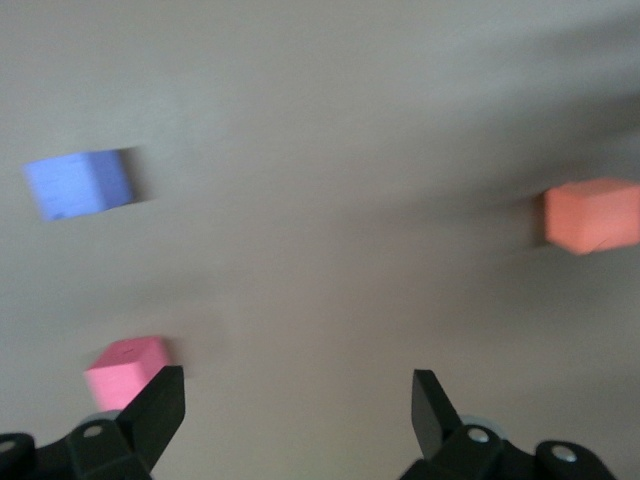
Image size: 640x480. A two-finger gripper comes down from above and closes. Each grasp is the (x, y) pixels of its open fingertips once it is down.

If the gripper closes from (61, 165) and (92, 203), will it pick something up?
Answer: No

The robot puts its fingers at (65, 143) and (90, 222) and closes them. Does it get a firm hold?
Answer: Yes

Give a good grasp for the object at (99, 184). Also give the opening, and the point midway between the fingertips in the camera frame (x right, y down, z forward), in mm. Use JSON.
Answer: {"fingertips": [[73, 143], [93, 221]], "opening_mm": 82, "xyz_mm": [-252, -64, 404]}

